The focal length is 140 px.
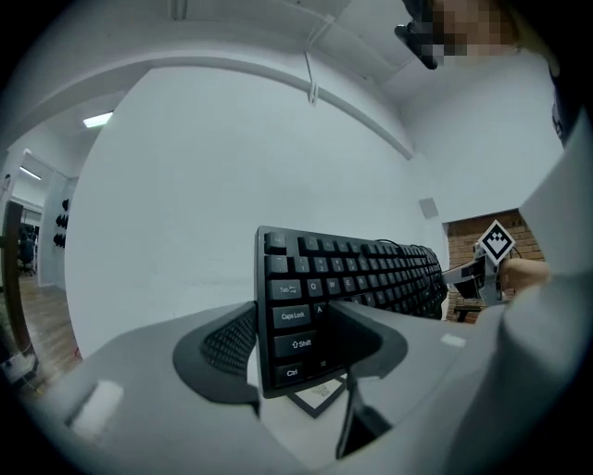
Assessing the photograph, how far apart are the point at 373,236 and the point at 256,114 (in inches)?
32.88

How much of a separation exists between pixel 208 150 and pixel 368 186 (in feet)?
2.645

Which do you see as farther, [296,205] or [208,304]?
[296,205]

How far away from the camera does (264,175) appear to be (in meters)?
0.485

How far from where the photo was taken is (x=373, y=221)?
0.719 metres

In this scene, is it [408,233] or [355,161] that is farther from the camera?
[408,233]

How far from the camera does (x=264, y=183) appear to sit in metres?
0.483

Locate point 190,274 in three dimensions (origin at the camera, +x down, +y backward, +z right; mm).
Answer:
(118, -356, -308)

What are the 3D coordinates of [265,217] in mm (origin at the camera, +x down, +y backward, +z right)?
(-59, -472, -96)

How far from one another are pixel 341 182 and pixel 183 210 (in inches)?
26.09

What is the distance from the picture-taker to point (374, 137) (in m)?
0.888

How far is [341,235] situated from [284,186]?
0.320 metres

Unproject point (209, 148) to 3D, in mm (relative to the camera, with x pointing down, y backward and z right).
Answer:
(-306, -409, -297)

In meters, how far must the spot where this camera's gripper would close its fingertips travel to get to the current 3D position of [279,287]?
0.027

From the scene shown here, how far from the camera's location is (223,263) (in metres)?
0.402

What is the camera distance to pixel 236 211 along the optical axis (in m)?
0.435

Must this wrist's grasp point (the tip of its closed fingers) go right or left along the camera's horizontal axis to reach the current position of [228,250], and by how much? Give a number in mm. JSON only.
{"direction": "left", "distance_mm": 210}

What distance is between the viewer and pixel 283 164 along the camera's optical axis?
521 millimetres

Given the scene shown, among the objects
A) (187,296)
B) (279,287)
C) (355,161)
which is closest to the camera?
(279,287)

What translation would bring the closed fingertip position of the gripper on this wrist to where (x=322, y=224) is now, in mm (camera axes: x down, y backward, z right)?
(-94, -457, 113)

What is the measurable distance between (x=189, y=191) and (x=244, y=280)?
336 millimetres

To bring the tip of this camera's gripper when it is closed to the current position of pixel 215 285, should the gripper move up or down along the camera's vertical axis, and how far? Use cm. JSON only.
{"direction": "down", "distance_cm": 10.1}

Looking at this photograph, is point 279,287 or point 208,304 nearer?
point 279,287

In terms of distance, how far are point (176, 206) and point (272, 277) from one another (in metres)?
0.447

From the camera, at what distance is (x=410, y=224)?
943 mm

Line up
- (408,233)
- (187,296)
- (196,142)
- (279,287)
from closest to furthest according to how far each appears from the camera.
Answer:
(279,287) → (187,296) → (196,142) → (408,233)

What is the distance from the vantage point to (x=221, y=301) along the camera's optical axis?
1.258 feet
